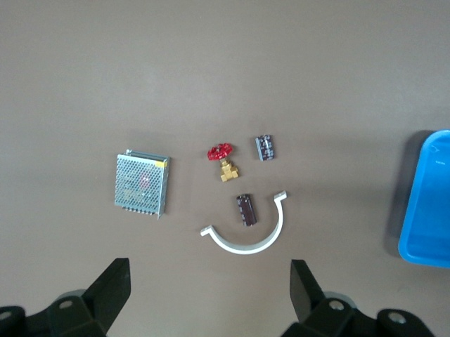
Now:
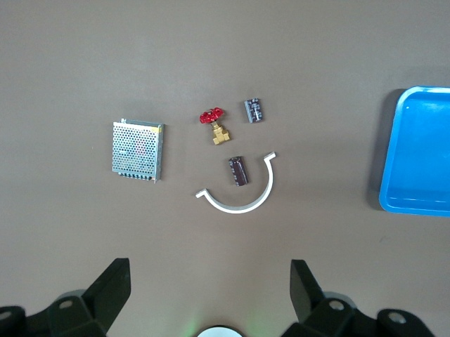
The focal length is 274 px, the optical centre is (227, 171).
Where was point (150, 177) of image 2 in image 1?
[154, 213]
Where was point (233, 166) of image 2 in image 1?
[241, 205]
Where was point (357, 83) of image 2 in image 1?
[378, 122]
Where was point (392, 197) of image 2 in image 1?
[413, 246]
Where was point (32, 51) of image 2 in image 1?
[39, 79]
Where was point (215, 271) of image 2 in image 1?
[218, 312]
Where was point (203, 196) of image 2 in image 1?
[208, 234]
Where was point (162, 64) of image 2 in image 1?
[170, 95]
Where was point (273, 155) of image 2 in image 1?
[284, 195]
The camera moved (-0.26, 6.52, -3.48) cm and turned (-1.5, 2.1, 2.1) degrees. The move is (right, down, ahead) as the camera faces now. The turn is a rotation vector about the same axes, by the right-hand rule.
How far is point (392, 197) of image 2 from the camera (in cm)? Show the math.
In image 1: (413, 246)
Lens distortion: small
Without the rotation = (413, 246) rotated by (1.5, -2.1, -2.1) degrees = (400, 230)
Parallax in y = 230 − 197 = 33 px
Pixels from centre = 230 − 171 = 59 px
Depth = (focal length × move down − pixels from centre × move ahead) / parallax = (274 × 6.52 − 59 × (-3.48)) / 33 = (1786.48 − (-205.32)) / 33 = 1991.8 / 33 = 60.4 cm
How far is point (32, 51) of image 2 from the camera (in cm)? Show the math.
In image 1: (39, 79)
Lens distortion: small
Without the rotation = (39, 79) rotated by (1.5, -2.1, -2.1) degrees = (18, 76)
Parallax in y = 76 − 51 = 25 px
Pixels from centre = 76 − 171 = -95 px
Depth = (focal length × move down − pixels from centre × move ahead) / parallax = (274 × 6.52 − (-95) × (-3.48)) / 25 = (1786.48 − 330.6) / 25 = 1455.88 / 25 = 58.2 cm
